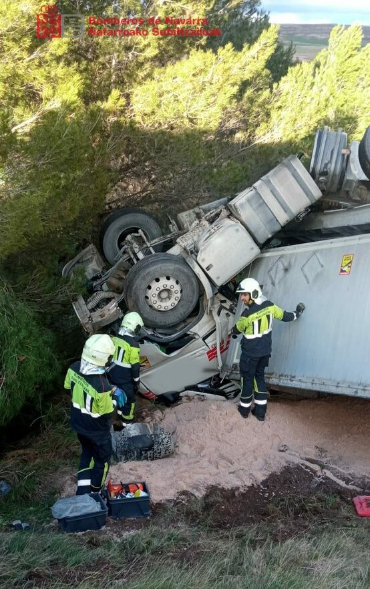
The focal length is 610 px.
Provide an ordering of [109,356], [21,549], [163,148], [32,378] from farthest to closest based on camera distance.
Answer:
1. [163,148]
2. [32,378]
3. [109,356]
4. [21,549]

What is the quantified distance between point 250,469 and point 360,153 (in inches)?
135

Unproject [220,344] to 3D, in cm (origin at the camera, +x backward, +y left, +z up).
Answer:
(-738, -42, -60)

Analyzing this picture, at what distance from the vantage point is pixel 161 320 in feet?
23.5

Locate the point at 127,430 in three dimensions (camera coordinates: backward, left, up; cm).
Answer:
(-623, 59, -138)

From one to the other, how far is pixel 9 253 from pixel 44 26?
2.72 m

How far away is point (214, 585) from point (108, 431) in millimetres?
1641

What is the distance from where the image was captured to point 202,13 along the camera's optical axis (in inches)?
351

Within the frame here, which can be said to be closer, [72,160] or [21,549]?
[21,549]

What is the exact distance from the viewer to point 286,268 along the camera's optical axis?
23.1ft

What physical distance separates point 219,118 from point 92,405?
5.12m

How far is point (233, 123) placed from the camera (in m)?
9.81

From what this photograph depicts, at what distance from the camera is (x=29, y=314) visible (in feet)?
21.2

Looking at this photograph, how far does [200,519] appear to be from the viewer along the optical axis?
5094mm

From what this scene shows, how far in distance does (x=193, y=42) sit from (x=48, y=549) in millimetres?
7936

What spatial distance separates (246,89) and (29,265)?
532 cm

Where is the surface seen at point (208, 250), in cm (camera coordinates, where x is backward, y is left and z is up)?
(-700, -26, 51)

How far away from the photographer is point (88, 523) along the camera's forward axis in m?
4.59

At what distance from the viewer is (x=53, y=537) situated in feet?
14.0

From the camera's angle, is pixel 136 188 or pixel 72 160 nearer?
pixel 72 160

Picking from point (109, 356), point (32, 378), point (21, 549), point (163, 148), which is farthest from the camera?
point (163, 148)

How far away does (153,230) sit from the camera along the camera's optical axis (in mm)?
7867

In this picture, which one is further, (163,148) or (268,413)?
(163,148)
